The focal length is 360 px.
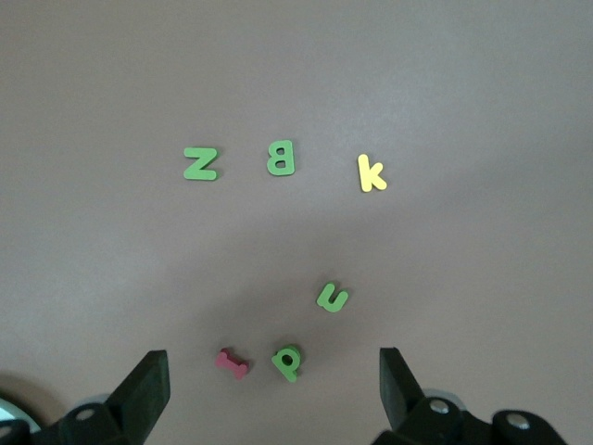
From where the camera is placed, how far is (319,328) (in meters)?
0.35

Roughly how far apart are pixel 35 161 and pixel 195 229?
17.4cm

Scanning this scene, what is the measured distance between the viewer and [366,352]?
347 millimetres

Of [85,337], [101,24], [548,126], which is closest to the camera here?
[548,126]

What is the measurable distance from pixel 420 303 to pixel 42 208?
38.3 centimetres

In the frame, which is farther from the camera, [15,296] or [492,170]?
[15,296]

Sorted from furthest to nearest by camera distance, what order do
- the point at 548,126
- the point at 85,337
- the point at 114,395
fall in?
the point at 85,337 → the point at 548,126 → the point at 114,395

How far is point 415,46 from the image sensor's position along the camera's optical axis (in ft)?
1.03

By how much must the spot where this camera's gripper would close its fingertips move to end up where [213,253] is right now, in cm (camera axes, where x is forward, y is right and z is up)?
(18.4, -7.1, 3.1)

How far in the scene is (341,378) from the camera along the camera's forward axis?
1.153 feet

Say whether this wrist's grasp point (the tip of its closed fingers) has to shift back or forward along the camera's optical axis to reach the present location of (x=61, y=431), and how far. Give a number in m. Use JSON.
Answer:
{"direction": "back", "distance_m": 0.066}

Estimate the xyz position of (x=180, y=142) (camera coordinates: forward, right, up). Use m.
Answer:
(0.340, -0.112, 0.078)

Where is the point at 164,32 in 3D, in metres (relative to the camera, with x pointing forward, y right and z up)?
(0.331, -0.125, 0.178)

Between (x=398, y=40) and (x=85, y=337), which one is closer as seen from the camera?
(x=398, y=40)

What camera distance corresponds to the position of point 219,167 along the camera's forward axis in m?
0.34

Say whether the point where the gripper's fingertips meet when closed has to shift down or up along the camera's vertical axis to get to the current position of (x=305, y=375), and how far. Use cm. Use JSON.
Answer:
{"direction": "down", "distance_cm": 9.1}

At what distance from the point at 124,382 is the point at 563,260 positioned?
1.193 ft

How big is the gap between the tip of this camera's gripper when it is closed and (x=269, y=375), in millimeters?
214

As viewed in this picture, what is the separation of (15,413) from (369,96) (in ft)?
1.54

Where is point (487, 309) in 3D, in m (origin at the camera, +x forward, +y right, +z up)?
(0.334, 0.178, -0.080)

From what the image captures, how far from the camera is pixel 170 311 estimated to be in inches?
14.04

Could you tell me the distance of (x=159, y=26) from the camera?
330 millimetres

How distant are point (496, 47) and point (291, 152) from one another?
0.20 meters

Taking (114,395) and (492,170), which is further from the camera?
(492,170)

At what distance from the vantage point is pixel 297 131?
0.33 meters

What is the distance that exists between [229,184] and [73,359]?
247 millimetres

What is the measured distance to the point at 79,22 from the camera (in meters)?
0.34
